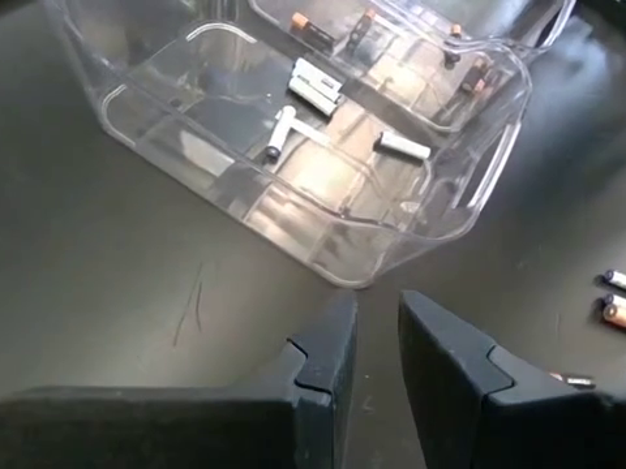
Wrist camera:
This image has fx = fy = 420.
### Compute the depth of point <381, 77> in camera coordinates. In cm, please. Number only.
36.8

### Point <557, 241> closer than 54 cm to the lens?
Yes.

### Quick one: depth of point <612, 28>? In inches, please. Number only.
20.0

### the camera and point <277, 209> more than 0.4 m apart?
No.

